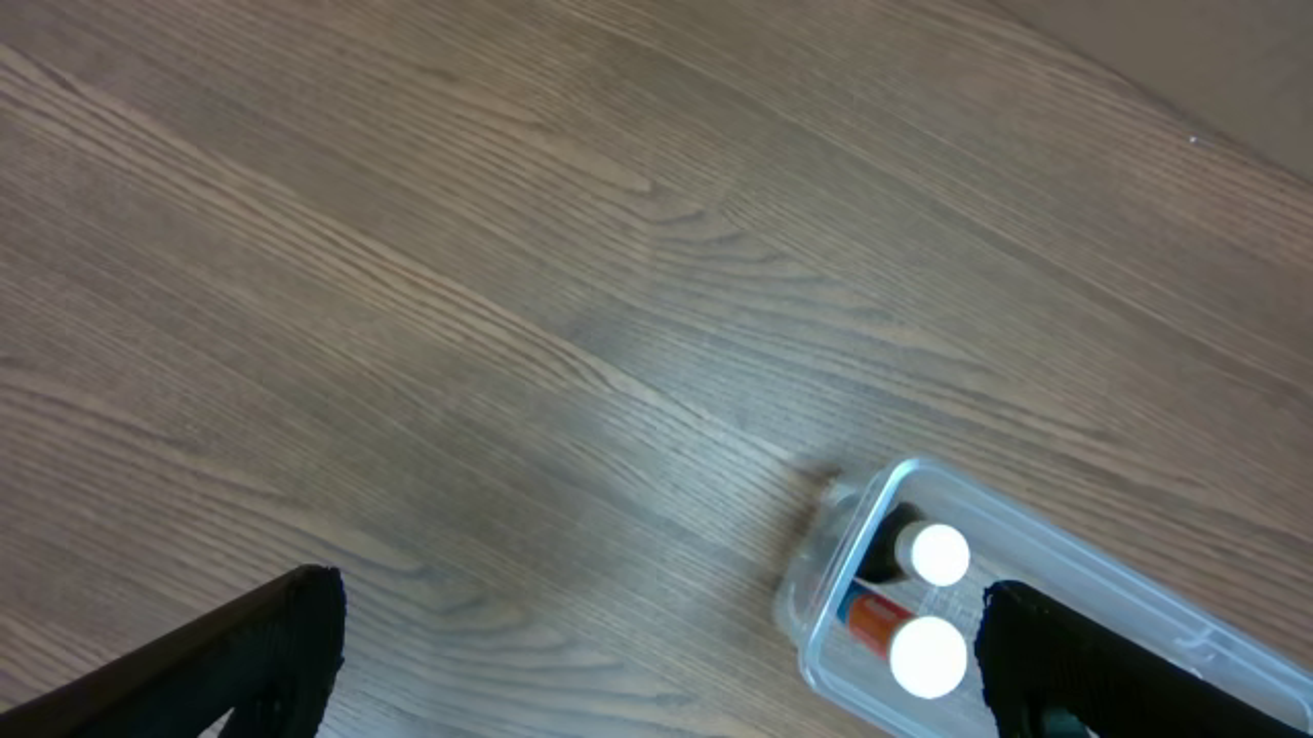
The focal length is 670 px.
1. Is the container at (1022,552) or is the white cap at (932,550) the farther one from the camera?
Looks like the container.
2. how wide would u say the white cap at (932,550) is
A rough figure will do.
I'd say 3 cm.
